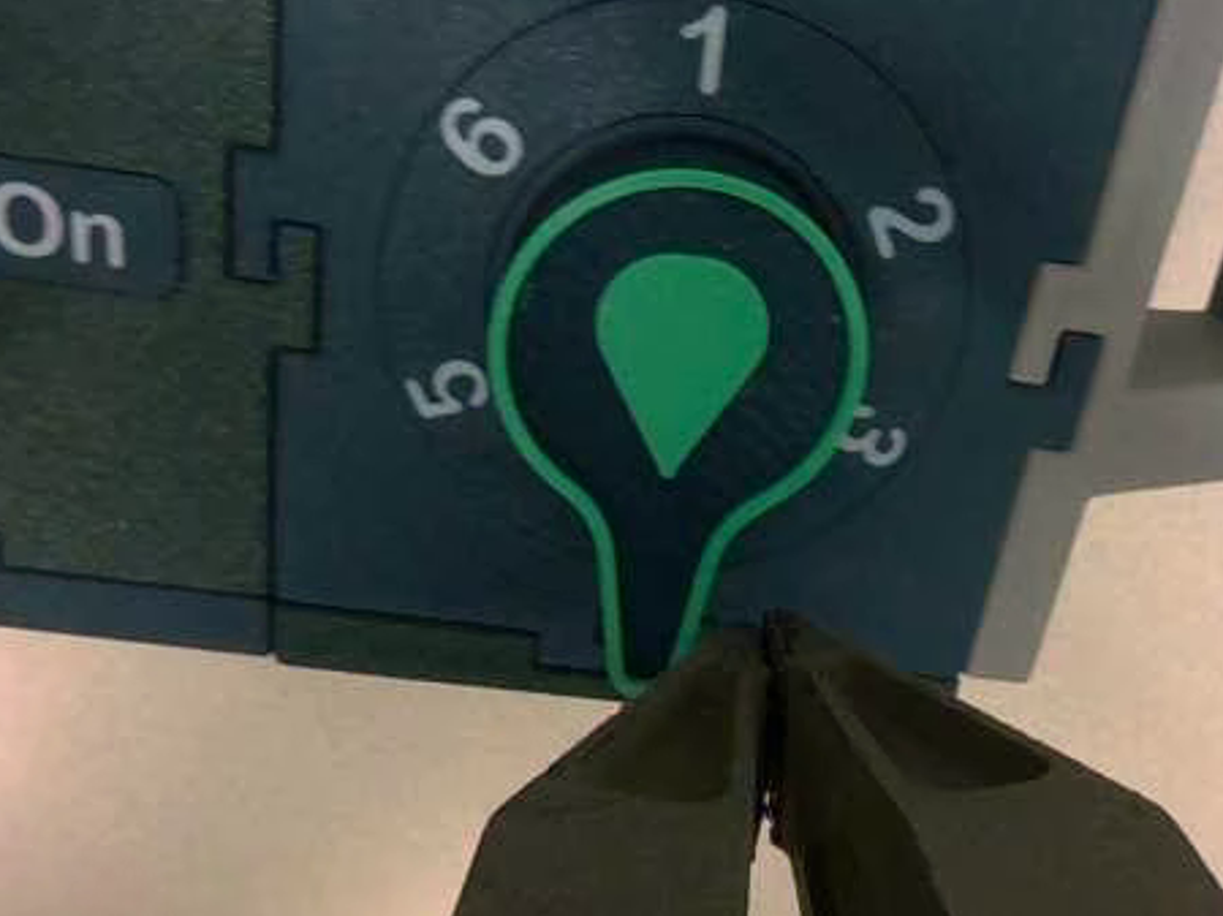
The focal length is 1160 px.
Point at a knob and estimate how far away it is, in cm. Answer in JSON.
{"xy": [678, 362], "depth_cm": 12.7}
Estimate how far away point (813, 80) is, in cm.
13.5
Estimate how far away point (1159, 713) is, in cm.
28.0
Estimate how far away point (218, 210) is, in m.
0.140
